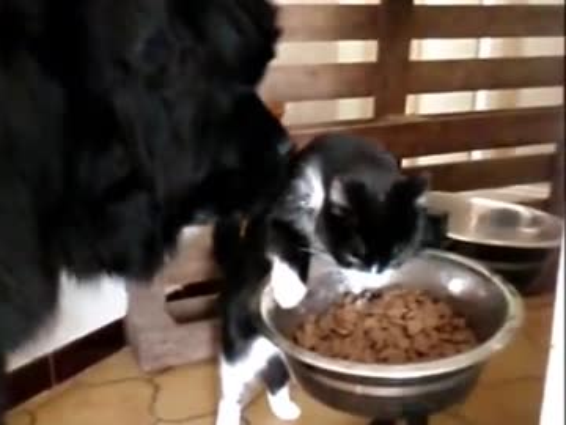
How long does the stainless steel food bowl at (401, 380) measure from end to end? Answer in m. Number only. 0.24
what depth is the stainless steel food bowl at (401, 380) at
Answer in m. Number only. 1.48
